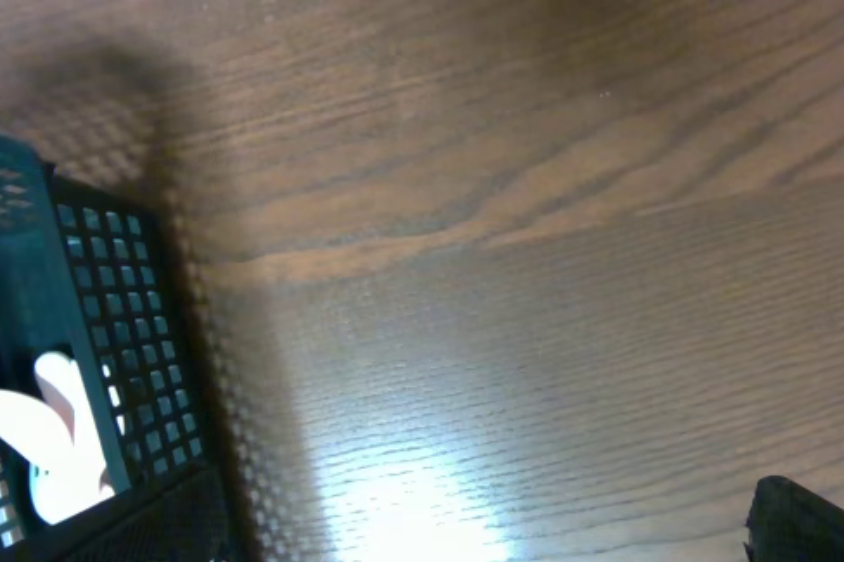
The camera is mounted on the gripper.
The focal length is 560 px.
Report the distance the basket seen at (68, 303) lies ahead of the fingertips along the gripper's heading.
11.2 centimeters.
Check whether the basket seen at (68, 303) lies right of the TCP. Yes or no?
no
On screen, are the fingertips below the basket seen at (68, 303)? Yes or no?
Yes.
